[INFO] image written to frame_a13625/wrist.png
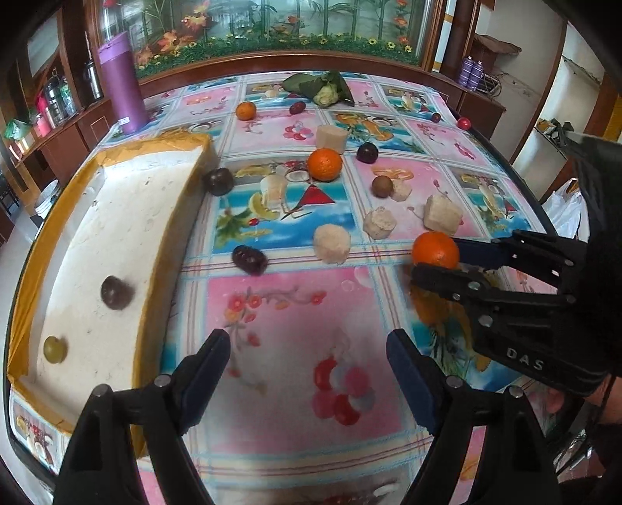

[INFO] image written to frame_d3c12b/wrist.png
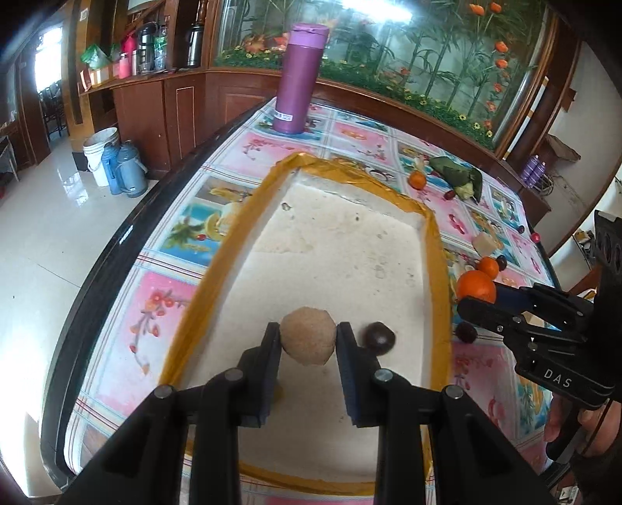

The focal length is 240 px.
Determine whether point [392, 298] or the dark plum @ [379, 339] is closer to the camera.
dark plum @ [379, 339]
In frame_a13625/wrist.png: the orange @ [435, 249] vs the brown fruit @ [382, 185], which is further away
brown fruit
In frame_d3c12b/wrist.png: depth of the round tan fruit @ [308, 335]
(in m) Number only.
0.110
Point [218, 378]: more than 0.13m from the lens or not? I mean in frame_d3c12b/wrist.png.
no
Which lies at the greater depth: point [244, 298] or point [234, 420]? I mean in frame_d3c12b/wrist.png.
point [244, 298]
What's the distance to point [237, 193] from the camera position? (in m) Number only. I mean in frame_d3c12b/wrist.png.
0.262
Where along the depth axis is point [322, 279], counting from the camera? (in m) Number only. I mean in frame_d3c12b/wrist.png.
0.216
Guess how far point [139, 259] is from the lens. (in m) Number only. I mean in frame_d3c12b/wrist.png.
0.184
